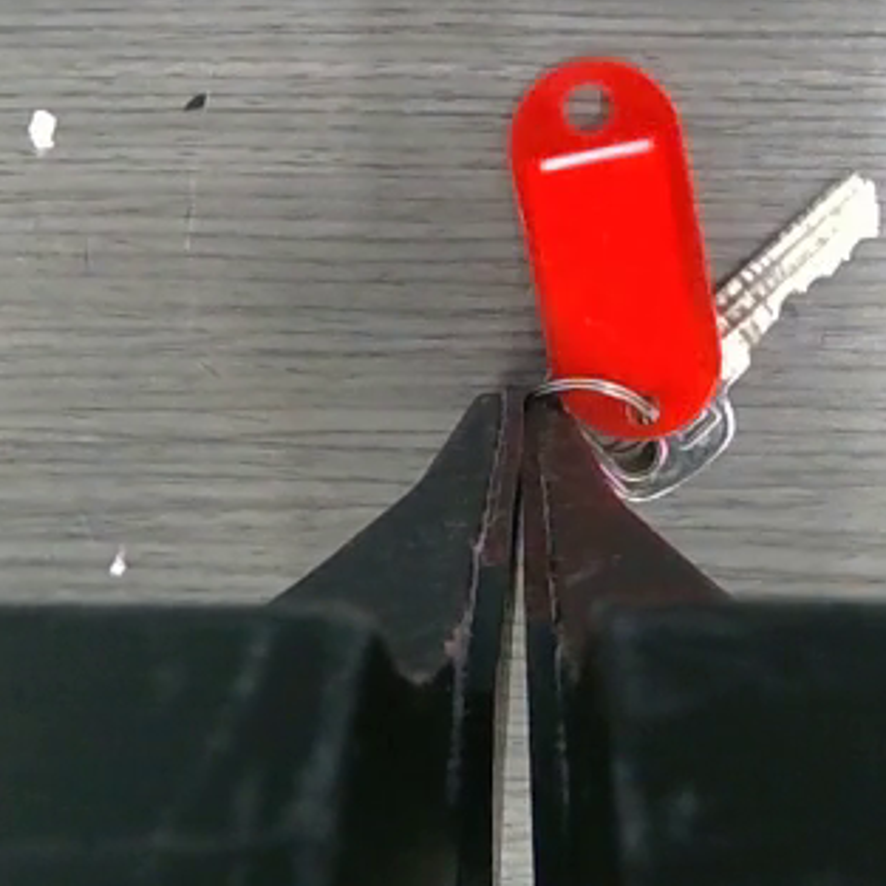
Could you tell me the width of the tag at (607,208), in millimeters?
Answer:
Looks like 22 mm.
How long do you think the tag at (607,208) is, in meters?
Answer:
I make the tag at (607,208) about 0.050 m.
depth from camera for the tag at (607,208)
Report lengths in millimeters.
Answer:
About 140 mm from the camera.
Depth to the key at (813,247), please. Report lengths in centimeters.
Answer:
That's 14.7 cm.
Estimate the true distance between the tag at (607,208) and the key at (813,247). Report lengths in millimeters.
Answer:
roughly 29 mm
